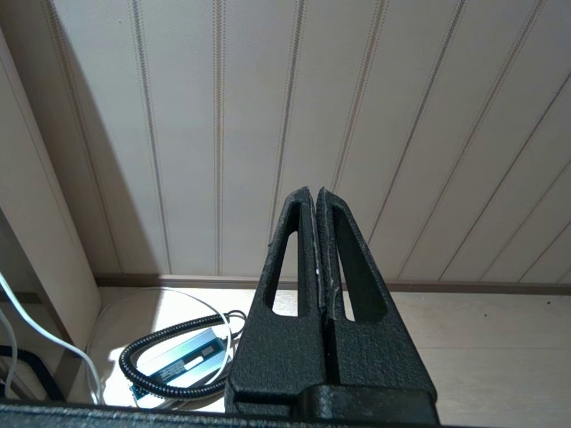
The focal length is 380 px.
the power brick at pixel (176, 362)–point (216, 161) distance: 41.7 cm.
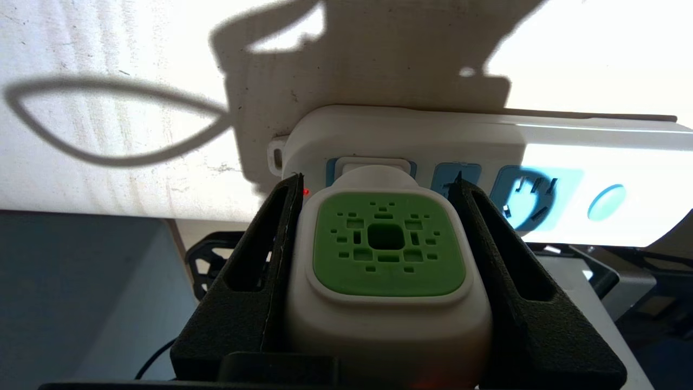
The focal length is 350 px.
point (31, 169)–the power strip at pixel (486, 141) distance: 22.2 cm.
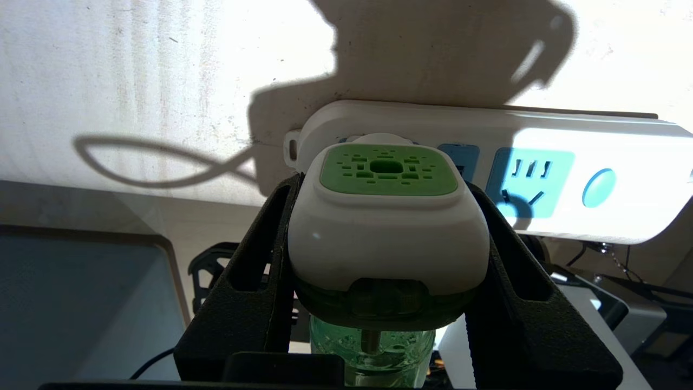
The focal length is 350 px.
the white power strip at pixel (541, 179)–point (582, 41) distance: 6.3 cm.
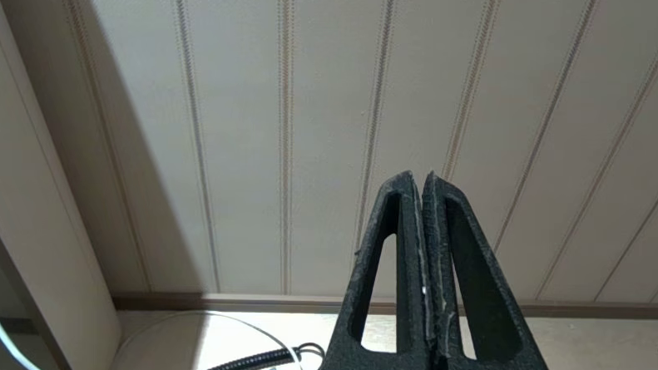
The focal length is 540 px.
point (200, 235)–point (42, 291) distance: 25.2 cm.
